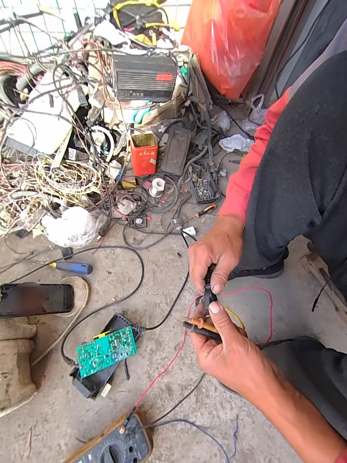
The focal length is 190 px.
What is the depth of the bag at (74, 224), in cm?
62.3
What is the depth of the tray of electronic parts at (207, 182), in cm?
74.7
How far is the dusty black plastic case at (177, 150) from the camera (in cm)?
73.0
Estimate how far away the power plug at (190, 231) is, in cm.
67.2
